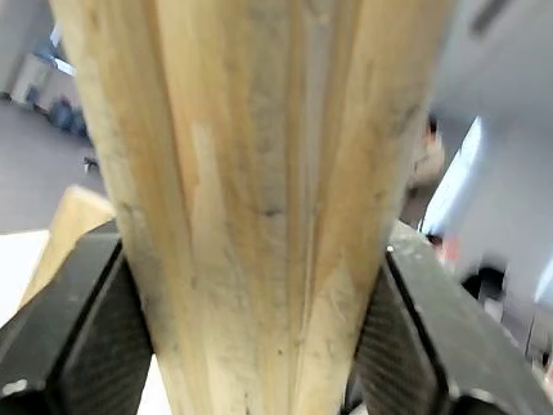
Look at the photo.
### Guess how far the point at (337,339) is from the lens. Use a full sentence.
The point at (337,339) appears at a camera distance of 7.5 centimeters.

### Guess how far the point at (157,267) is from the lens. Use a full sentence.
The point at (157,267) appears at a camera distance of 6.5 centimeters.

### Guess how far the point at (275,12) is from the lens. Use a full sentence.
The point at (275,12) appears at a camera distance of 4.2 centimeters.

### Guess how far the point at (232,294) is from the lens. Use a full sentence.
The point at (232,294) appears at a camera distance of 6.5 centimeters.

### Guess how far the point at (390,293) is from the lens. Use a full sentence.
The point at (390,293) appears at a camera distance of 6.5 centimeters.

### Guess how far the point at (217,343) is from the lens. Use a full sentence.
The point at (217,343) appears at a camera distance of 7.2 centimeters.

